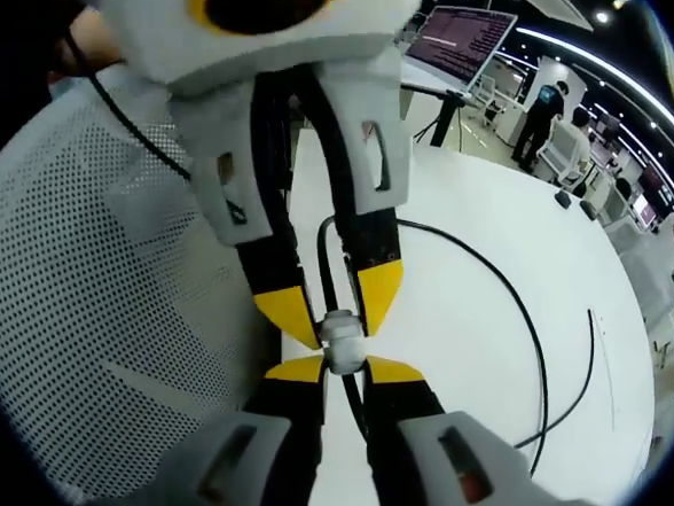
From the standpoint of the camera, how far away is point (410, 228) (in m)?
0.311

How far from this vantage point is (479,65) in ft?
1.044

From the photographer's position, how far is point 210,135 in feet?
0.224

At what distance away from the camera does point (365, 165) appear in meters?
0.083

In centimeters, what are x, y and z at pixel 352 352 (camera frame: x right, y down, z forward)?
(0.7, 4.7, 10.6)

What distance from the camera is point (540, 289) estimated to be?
28.2cm

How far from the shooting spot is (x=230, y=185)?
8.0 cm

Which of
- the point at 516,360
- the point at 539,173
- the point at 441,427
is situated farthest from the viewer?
the point at 539,173

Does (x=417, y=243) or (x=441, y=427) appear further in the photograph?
(x=417, y=243)

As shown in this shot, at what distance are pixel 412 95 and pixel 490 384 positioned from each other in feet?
7.557

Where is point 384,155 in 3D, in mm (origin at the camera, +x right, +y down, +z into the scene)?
(17, -36, 83)

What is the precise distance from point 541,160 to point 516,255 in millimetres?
2841

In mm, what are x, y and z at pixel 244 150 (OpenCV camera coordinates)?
(-32, -35, 73)

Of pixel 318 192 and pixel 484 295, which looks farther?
pixel 318 192

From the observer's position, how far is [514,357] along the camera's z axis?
0.213 m

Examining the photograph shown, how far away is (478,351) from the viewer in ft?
0.710

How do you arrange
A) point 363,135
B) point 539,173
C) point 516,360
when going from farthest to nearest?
point 539,173
point 516,360
point 363,135

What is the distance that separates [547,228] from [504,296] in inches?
11.83

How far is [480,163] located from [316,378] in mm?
617

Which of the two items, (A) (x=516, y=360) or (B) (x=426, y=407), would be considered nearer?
(B) (x=426, y=407)

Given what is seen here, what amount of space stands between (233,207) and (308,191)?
0.830ft

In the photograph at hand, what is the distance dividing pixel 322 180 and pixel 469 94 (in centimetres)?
37.1

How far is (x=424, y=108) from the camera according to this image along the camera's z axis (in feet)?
6.068
